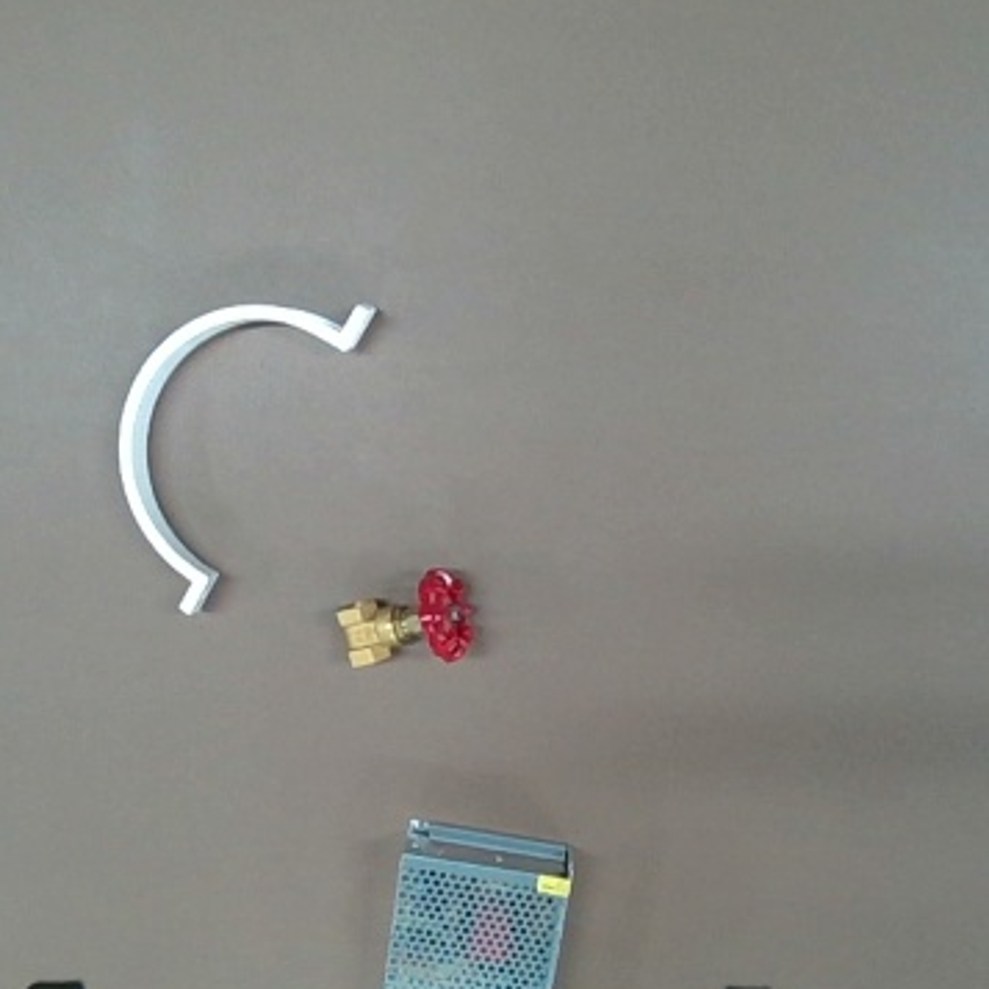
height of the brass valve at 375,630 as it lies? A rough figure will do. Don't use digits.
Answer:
five centimetres
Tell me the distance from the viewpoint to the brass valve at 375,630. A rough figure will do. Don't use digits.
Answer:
sixty centimetres
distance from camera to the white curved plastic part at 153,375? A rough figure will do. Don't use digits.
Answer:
fifty-nine centimetres
